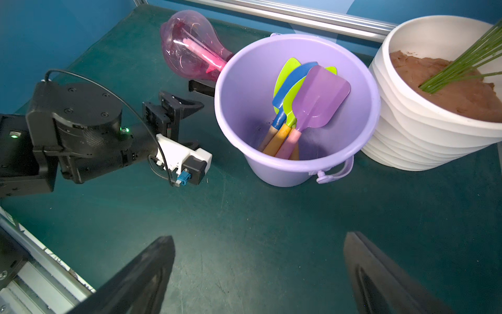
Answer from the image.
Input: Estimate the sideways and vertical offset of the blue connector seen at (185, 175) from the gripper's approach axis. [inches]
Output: Move 4.3 inches left and 2.7 inches down.
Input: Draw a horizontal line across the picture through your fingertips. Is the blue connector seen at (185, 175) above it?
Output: Yep.
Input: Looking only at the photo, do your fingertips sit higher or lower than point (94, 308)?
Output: In the photo, the fingertips appear higher than point (94, 308).
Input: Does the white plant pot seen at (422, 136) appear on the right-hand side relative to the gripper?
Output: yep
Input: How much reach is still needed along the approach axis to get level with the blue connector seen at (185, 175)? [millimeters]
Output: 166 millimeters forward.
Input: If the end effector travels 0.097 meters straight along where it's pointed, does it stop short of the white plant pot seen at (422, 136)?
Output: yep
